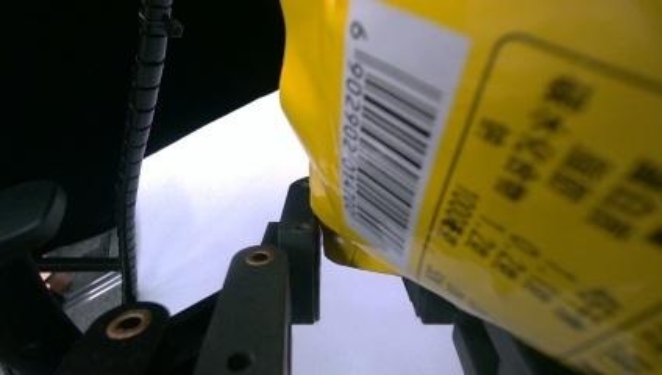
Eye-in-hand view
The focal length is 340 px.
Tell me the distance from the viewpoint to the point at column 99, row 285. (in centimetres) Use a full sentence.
In this image, the depth of the point at column 99, row 285 is roughly 121.2cm.

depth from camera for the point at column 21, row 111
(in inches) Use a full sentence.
Looking through the camera, the point at column 21, row 111 is about 29.9in away.

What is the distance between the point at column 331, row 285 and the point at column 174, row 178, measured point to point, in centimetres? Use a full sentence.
Measured point to point, the point at column 331, row 285 and the point at column 174, row 178 are 23.5cm apart.

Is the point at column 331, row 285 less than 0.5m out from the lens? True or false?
True

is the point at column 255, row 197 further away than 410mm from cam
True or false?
False

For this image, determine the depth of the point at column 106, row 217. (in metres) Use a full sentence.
In camera coordinates, the point at column 106, row 217 has a depth of 1.177m.

